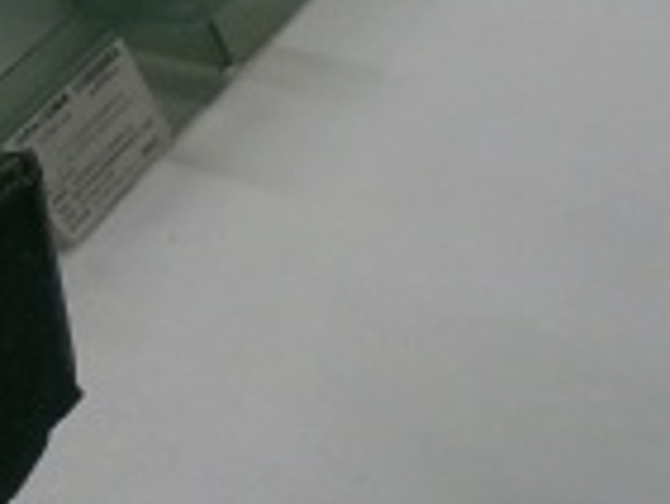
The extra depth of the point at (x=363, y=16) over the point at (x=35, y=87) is 5 cm.
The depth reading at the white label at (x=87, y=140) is 23 cm.
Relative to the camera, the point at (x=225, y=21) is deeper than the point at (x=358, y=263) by 4 cm.
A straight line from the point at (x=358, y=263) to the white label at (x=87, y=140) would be 7 cm long.
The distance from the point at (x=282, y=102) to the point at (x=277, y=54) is 2 cm.
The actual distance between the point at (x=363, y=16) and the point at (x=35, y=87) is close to 9 cm.
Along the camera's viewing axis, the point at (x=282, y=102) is 25 cm out.
